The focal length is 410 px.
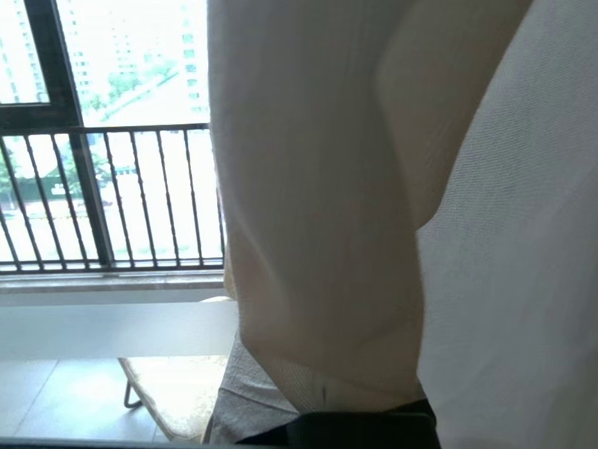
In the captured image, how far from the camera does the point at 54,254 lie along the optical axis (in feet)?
6.835

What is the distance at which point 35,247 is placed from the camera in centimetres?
205.2

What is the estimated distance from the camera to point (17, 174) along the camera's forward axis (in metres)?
1.906

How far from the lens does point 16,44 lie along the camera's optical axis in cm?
171.5

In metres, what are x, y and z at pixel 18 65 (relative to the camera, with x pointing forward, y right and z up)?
(1.752, -1.229, 0.696)

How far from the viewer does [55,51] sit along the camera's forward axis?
67.68 inches

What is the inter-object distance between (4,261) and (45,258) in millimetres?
211

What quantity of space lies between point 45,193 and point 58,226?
176 millimetres

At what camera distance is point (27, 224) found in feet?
6.550

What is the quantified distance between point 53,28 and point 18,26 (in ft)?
0.524

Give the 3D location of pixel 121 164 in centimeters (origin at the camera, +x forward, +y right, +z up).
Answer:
(191.8, -83.3, 27.8)

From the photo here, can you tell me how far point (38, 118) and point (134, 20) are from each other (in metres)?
0.626

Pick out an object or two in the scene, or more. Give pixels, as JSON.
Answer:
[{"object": "curtains", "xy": [346, 186]}]

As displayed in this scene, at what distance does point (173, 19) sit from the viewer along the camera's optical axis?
5.685ft

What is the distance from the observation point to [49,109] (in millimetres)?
1811
